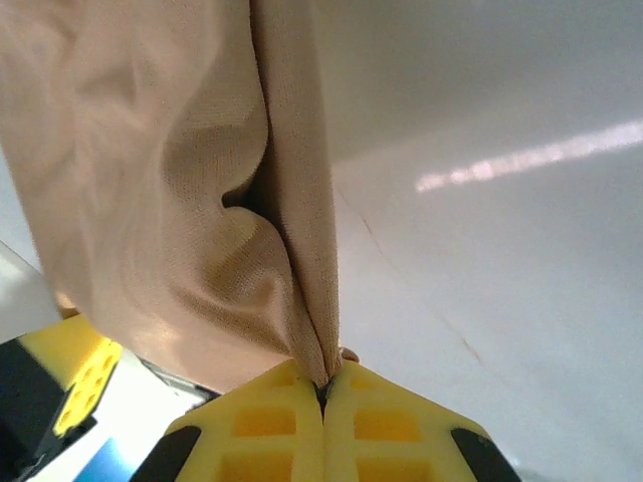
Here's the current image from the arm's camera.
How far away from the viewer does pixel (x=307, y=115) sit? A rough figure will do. ~3 in
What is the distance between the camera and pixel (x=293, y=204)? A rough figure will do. ~3 in
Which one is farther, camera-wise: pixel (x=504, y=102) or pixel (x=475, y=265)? pixel (x=475, y=265)
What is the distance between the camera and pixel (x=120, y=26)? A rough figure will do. ~5 in
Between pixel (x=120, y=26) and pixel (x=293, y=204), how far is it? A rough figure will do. ~4 in
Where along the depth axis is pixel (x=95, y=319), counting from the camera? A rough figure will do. ~8 in
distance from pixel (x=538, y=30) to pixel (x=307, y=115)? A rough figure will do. ~2 in
